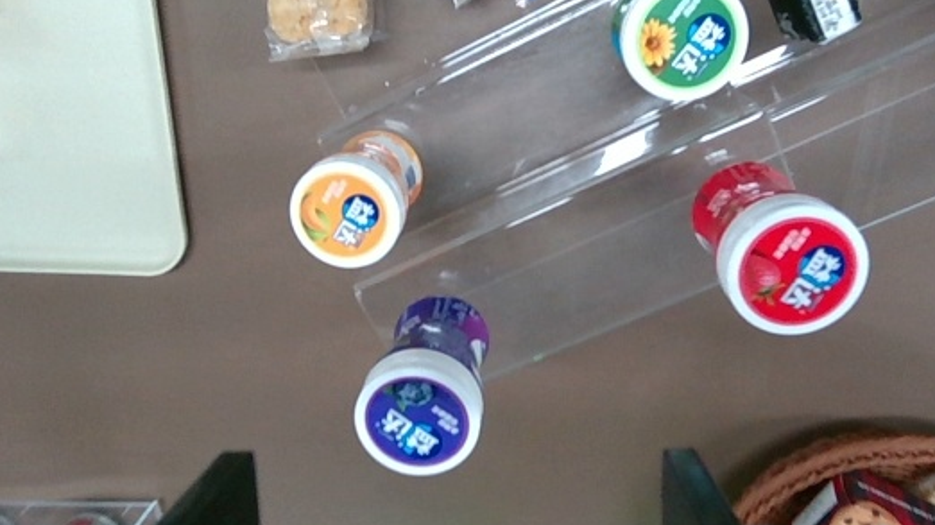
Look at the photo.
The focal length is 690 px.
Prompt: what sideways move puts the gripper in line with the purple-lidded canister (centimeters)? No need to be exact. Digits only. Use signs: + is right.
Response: -3

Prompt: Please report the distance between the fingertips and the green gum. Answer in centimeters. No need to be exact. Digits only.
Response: 22

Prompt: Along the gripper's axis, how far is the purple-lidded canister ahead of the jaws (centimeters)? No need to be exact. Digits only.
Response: 13

